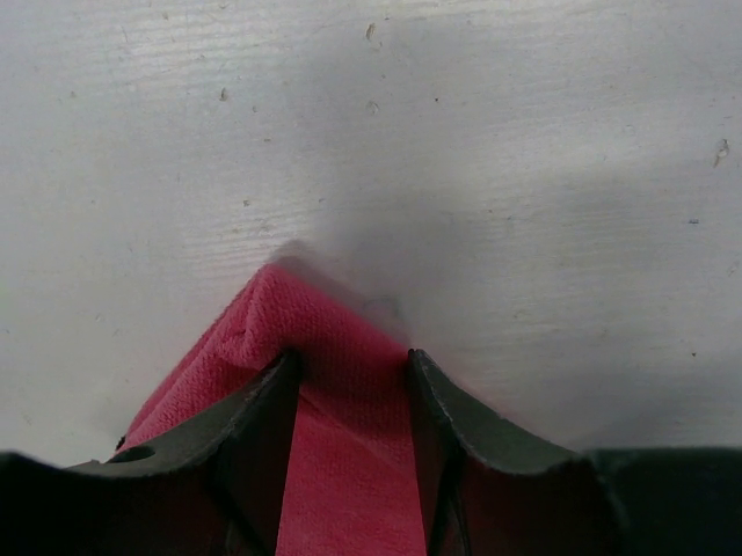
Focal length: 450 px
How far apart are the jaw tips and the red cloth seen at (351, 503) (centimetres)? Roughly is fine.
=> 7 centimeters.
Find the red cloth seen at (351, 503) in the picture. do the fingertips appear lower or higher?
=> Higher.
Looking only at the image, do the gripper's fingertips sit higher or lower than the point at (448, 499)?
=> Higher.
